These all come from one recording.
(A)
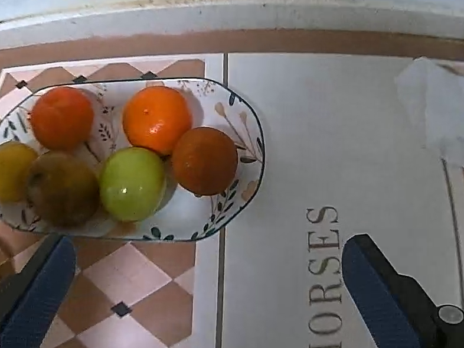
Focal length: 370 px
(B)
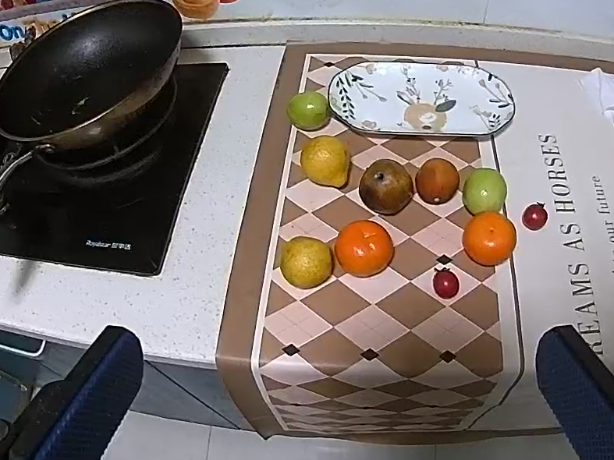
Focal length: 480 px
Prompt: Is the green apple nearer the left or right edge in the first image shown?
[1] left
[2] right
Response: 1

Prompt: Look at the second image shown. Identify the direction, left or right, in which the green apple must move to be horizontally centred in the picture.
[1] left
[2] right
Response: 1

